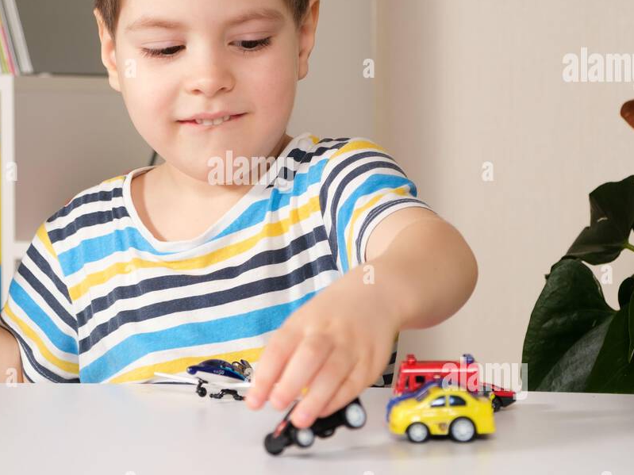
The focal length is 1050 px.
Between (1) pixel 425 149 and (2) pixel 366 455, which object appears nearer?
(2) pixel 366 455

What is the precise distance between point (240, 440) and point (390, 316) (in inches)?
3.7

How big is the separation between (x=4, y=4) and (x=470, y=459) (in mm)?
1295

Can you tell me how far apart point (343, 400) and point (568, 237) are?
3.95ft

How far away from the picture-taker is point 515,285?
163 cm

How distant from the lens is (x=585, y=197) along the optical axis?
5.15ft

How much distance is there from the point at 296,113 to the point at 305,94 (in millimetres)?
42

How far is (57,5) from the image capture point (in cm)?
161

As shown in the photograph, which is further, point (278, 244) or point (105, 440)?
point (278, 244)

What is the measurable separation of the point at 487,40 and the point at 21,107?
712mm

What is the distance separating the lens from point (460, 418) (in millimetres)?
473

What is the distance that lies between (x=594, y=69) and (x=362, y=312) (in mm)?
1175

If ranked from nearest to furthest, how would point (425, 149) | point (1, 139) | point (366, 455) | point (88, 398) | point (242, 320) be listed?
point (366, 455) < point (88, 398) < point (242, 320) < point (1, 139) < point (425, 149)

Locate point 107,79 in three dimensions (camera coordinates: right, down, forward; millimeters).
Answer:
(-319, -241, 1573)

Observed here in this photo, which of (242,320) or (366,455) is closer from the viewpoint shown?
(366,455)

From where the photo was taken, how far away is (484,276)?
165cm

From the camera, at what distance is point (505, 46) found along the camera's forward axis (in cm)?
161

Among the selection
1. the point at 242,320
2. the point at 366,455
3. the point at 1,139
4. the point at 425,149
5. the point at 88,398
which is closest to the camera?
the point at 366,455

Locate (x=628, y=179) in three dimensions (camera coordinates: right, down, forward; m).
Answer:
(0.28, -0.05, 0.96)

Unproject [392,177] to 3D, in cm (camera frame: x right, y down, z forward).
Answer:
(6, -5, 85)

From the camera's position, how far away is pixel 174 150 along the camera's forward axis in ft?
3.04

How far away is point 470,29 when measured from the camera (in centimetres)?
164

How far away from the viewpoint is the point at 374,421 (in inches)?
20.6
